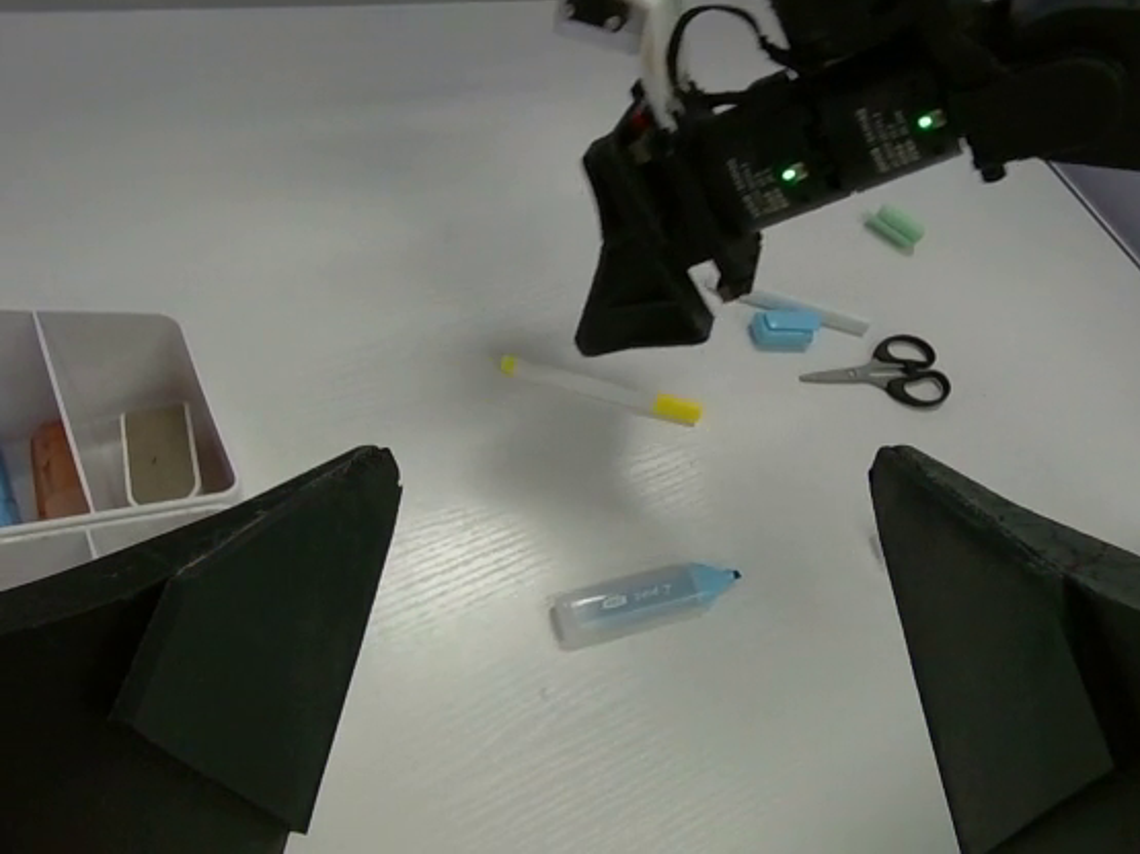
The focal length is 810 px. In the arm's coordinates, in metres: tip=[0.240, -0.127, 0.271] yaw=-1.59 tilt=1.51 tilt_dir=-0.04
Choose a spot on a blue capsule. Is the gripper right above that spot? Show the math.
Blue capsule: at (643, 602)
Where the gripper would land: (463, 741)
Offset right in the image ~ 0.080 m
Offset up in the image ~ 0.068 m
Image right, in the arm's axes = (cos(yaw), sin(yaw)) = (cos(-1.59), sin(-1.59)) = (-0.019, -1.000)
Image up, in the arm's axes = (-sin(yaw), cos(yaw)) = (1.000, -0.019)
Move = offset right * image right + offset up * image up = 0.080 * (-0.019, -1.000) + 0.068 * (1.000, -0.019) = (0.066, -0.081) m
Target = tip + move = (0.240, -0.127) + (0.066, -0.081) = (0.306, -0.208) m
Distance to move = sqrt(0.066**2 + (-0.081)**2) = 0.104 m
Lined up (within 0.02 m)? 0.104 >= 0.02, so no
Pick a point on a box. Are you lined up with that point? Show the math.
Box: at (159, 354)
Where the gripper would land: (463, 741)
Offset right in the image ~ -0.159 m
Offset up in the image ~ 0.137 m
Image right, in the arm's axes = (cos(yaw), sin(yaw)) = (cos(-1.59), sin(-1.59)) = (-0.019, -1.000)
Image up, in the arm's axes = (-sin(yaw), cos(yaw)) = (1.000, -0.019)
Move = offset right * image right + offset up * image up = -0.159 * (-0.019, -1.000) + 0.137 * (1.000, -0.019) = (0.140, 0.156) m
Target = tip + move = (0.240, -0.127) + (0.140, 0.156) = (0.380, 0.029) m
Distance to move = sqrt(0.140**2 + 0.156**2) = 0.210 m
Lined up (within 0.02 m)? 0.210 >= 0.02, so no
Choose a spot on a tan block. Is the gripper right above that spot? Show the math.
Tan block: at (155, 452)
Where the gripper would land: (463, 741)
Offset right in the image ~ -0.151 m
Offset up in the image ~ 0.099 m
Image right, in the arm's axes = (cos(yaw), sin(yaw)) = (cos(-1.59), sin(-1.59)) = (-0.019, -1.000)
Image up, in the arm's axes = (-sin(yaw), cos(yaw)) = (1.000, -0.019)
Move = offset right * image right + offset up * image up = -0.151 * (-0.019, -1.000) + 0.099 * (1.000, -0.019) = (0.102, 0.149) m
Target = tip + move = (0.240, -0.127) + (0.102, 0.149) = (0.342, 0.022) m
Distance to move = sqrt(0.102**2 + 0.149**2) = 0.181 m
Lined up (within 0.02 m)? 0.181 >= 0.02, so no
